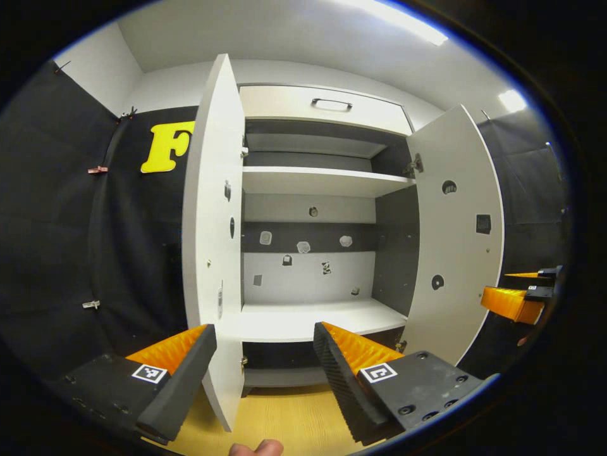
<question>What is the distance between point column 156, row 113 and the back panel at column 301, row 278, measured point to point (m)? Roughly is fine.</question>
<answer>About 1.12 meters.</answer>
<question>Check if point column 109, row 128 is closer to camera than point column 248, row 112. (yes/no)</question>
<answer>No.</answer>
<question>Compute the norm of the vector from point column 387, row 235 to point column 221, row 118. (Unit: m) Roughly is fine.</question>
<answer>Roughly 0.63 meters.</answer>
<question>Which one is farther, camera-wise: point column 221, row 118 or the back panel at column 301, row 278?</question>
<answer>The back panel at column 301, row 278 is further away.</answer>
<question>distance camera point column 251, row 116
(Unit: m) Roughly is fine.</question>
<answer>0.41 meters or so.</answer>
